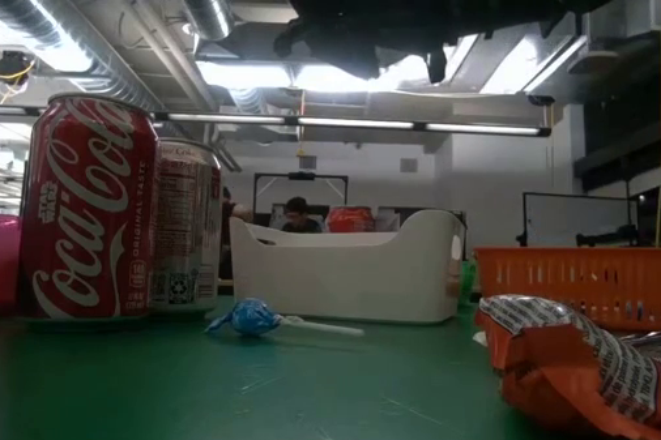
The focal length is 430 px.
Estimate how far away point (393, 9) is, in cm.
40.3
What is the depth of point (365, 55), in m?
0.484
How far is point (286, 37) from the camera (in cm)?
50.1
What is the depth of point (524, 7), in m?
0.477
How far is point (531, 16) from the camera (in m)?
0.487
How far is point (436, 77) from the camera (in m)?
0.559
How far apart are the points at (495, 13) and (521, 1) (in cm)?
3.0
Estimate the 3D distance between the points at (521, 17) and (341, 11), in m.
0.211
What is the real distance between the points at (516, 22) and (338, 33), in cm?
20.7
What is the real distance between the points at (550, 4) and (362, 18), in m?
0.226
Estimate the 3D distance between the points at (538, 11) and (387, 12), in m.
0.205
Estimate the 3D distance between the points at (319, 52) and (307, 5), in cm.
5.6
